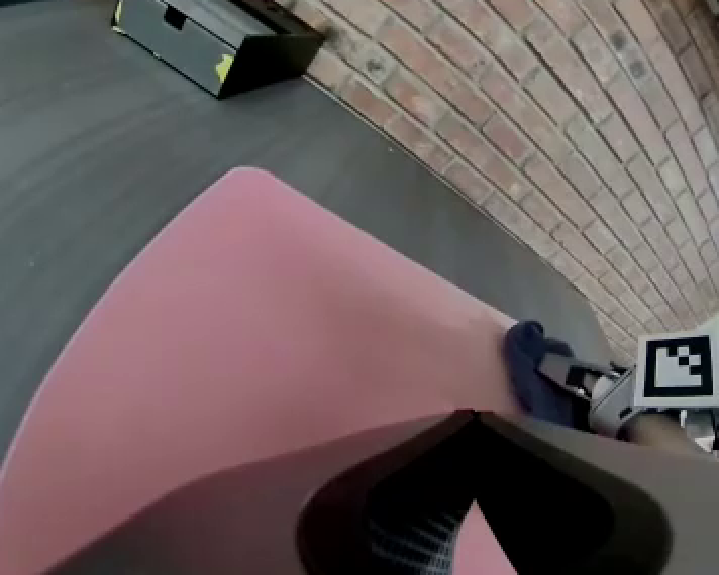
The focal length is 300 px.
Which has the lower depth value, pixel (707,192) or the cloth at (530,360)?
the cloth at (530,360)
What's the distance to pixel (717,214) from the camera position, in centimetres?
~43.3 cm
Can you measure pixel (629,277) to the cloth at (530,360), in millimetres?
~675 mm
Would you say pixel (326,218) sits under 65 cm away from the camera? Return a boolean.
true
